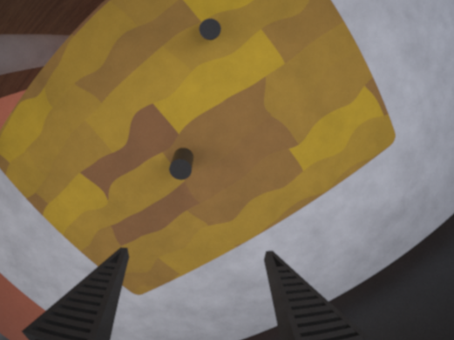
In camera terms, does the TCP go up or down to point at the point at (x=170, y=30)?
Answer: up
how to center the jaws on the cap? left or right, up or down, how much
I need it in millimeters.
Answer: 13 mm right, then 131 mm up
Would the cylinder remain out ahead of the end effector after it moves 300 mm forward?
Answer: no
